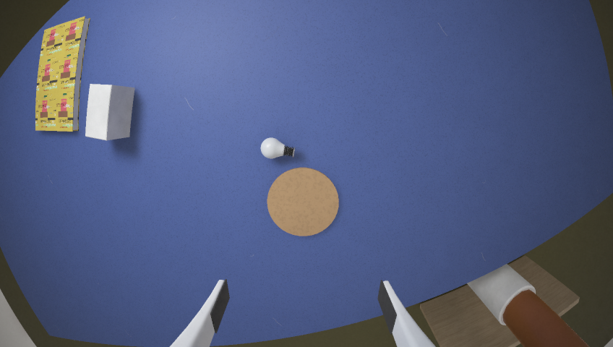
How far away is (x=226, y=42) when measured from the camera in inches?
11.14

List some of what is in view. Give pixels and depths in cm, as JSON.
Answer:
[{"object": "bulb", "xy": [275, 149], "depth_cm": 28.7}, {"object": "coaster", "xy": [303, 202], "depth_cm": 31.6}, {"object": "book", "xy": [61, 76], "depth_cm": 27.5}, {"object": "block", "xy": [109, 111], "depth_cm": 25.3}]

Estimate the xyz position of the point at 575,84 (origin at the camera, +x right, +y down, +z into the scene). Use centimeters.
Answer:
(45.7, -15.1, 27.3)

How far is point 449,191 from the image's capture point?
0.315 m

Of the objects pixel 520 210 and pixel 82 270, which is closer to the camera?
pixel 520 210

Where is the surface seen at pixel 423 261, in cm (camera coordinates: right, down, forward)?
(16.2, 12.2, 33.5)

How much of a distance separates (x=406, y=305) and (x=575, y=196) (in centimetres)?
37.3

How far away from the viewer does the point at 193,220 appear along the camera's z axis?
12.94 inches

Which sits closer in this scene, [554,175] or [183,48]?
[183,48]

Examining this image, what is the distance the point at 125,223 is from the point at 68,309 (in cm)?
36.7

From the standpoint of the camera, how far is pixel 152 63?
0.944 feet

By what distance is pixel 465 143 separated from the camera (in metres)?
0.301

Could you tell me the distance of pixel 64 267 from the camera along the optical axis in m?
0.361

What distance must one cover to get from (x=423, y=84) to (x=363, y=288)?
277 mm

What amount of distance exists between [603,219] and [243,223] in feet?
9.358

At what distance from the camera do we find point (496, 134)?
0.298 meters

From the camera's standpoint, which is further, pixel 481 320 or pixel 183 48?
pixel 481 320

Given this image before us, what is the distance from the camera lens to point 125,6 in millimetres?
269
